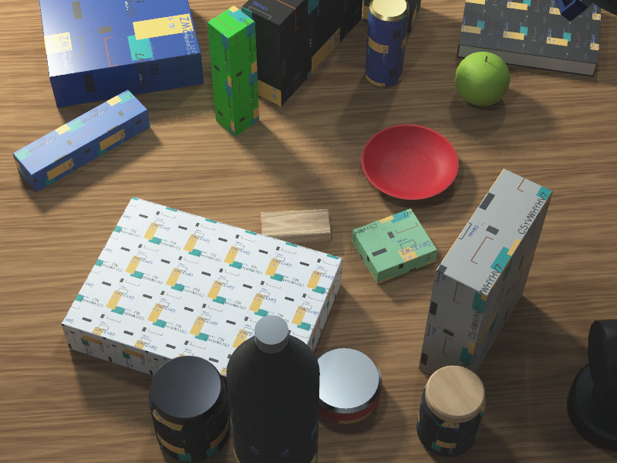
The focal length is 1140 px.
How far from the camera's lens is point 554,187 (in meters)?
1.492

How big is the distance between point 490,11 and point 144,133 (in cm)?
53.1

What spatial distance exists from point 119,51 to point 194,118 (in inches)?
5.37

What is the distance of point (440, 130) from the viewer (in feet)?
5.079

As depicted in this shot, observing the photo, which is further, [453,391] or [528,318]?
[528,318]

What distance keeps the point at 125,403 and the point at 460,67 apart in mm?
639

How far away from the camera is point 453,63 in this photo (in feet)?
5.321

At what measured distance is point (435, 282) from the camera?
1.180 meters

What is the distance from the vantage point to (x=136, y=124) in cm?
152.4

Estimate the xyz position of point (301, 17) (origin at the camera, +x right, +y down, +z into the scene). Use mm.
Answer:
(-9, -281, 1492)

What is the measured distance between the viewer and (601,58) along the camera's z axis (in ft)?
5.348

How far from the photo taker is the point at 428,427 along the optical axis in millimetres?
1230

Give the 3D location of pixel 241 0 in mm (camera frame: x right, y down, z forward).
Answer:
(-100, -345, 1695)

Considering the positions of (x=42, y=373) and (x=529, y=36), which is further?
(x=529, y=36)

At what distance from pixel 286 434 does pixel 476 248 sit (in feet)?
0.921

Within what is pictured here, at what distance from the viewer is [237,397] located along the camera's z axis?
3.435ft

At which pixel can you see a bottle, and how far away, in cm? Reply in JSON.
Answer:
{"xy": [274, 397], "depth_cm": 103.2}

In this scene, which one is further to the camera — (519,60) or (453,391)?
(519,60)
